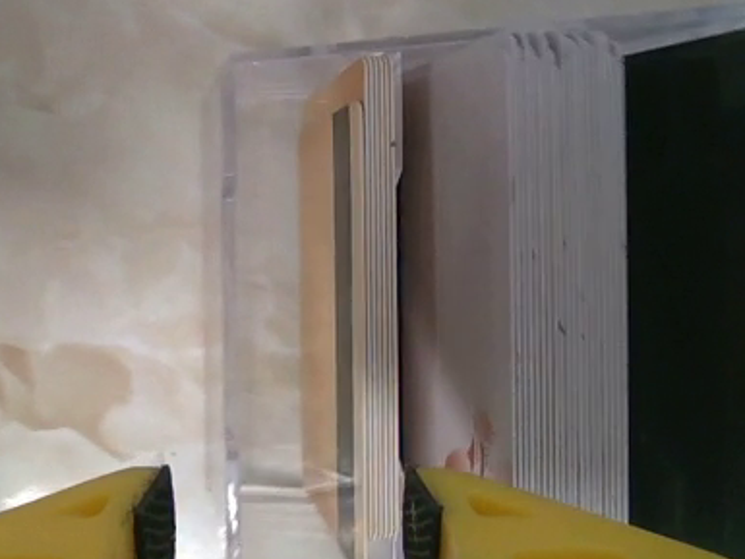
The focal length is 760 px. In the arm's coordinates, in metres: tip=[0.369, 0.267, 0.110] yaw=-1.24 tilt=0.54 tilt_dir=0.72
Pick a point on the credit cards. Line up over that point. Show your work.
Credit cards: at (556, 267)
Where the gripper would land: (342, 426)
Offset right in the image ≈ 0.035 m
Offset up in the image ≈ 0.029 m
Image right, in the arm's axes = (cos(yaw), sin(yaw)) = (cos(-1.24), sin(-1.24)) = (0.325, -0.946)
Image up, in the arm's axes = (-sin(yaw), cos(yaw)) = (0.946, 0.325)
Move = offset right × image right + offset up × image up = 0.035 × (0.325, -0.946) + 0.029 × (0.946, 0.325) = (0.039, -0.024) m
Goal = tip + move = (0.369, 0.267) + (0.039, -0.024) = (0.408, 0.243) m
Length of the move = √(0.039² + (-0.024)²) = 0.046 m
Lined up to begin with (within 0.02 m)? 0.046 ≥ 0.02, so no
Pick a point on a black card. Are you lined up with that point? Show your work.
Black card: at (740, 306)
Where the gripper would land: (342, 426)
Offset right in the image ≈ 0.065 m
Offset up in the image ≈ 0.022 m
Image right, in the arm's axes = (cos(yaw), sin(yaw)) = (cos(-1.24), sin(-1.24)) = (0.325, -0.946)
Image up, in the arm's axes = (-sin(yaw), cos(yaw)) = (0.946, 0.325)
Move = offset right × image right + offset up × image up = 0.065 × (0.325, -0.946) + 0.022 × (0.946, 0.325) = (0.042, -0.054) m
Goal = tip + move = (0.369, 0.267) + (0.042, -0.054) = (0.411, 0.213) m
Length of the move = √(0.042² + (-0.054)²) = 0.068 m
Lined up (within 0.02 m)? 0.068 ≥ 0.02, so no
